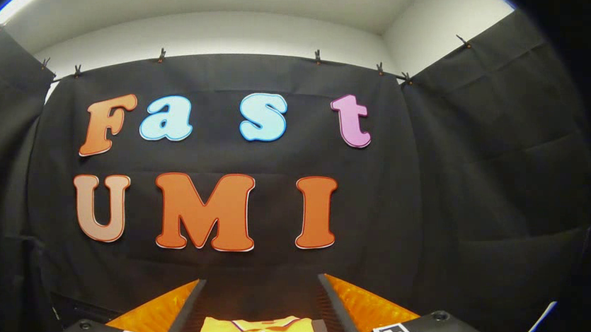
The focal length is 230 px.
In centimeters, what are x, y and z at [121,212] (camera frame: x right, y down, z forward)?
(-68.6, 19.8, 71.4)

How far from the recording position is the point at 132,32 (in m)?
1.086

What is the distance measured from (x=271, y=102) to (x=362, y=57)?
1117mm

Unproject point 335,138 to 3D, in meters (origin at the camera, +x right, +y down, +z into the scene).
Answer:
(0.185, -0.145, 1.058)

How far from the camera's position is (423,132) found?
1.186 m

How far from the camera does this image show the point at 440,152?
42.17 inches

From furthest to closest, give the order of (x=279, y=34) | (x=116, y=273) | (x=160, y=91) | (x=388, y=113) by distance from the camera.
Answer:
(x=279, y=34), (x=388, y=113), (x=160, y=91), (x=116, y=273)

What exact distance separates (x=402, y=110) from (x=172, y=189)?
1.305 meters

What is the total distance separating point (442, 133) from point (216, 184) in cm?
118.0

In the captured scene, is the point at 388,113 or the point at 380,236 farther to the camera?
the point at 388,113

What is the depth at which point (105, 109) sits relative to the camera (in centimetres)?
82.9

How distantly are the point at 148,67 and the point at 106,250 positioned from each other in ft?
3.530

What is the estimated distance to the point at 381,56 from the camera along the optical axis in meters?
1.737

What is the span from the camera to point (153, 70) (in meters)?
0.963

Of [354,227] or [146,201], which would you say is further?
[354,227]

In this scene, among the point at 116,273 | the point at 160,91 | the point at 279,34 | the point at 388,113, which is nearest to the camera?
the point at 116,273

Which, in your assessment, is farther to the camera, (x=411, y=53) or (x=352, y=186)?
(x=411, y=53)

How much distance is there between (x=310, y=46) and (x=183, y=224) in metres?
1.555

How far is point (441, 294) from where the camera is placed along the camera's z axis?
32.12 inches

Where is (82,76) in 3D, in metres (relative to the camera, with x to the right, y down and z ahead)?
(-1.227, -0.690, 0.841)

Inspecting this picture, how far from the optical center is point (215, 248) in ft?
2.546

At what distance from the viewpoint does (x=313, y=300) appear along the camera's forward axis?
2.671ft

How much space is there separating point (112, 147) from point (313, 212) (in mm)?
942
